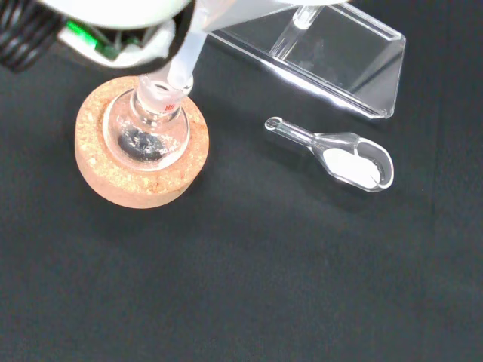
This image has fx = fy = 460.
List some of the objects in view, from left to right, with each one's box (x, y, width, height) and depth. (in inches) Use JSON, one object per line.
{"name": "cork ring stand", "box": [75, 77, 134, 131], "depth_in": 10.4}
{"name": "glass round-bottom flask", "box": [103, 74, 89, 97], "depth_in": 10.1}
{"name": "clear plastic stand", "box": [211, 3, 194, 116], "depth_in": 15.6}
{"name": "glass weighing funnel", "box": [265, 117, 129, 75], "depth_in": 13.7}

